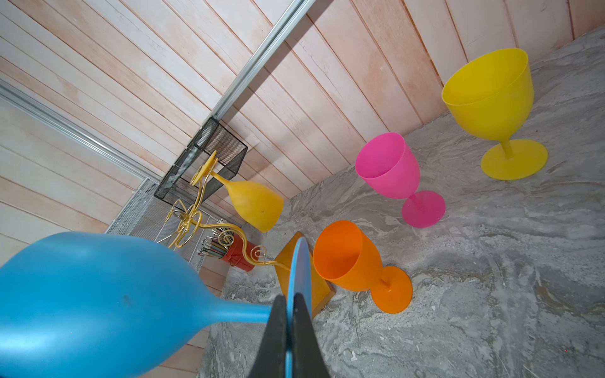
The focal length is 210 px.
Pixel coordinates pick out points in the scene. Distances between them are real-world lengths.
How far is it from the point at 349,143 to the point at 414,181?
0.312m

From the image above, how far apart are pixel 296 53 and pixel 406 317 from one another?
0.532 metres

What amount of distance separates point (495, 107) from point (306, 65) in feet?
1.199

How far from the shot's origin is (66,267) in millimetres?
110

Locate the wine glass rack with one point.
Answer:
(192, 222)

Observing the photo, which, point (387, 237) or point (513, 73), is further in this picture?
point (387, 237)

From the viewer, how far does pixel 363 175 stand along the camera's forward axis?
0.348 meters

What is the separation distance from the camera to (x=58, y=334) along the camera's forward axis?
0.096 meters

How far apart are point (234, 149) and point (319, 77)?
356 millimetres

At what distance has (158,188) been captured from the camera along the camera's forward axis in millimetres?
694

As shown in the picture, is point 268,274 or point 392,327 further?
point 268,274

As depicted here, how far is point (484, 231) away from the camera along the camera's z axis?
320 millimetres

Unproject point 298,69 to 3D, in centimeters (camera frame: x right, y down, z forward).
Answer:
(2.5, -26.2, 50.6)

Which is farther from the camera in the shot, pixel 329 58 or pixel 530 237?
pixel 329 58

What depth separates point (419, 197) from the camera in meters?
0.421

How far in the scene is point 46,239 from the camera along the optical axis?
0.413 ft

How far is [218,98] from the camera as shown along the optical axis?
1.961ft

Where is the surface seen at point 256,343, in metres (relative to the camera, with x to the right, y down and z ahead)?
(-0.080, 0.384, 0.545)
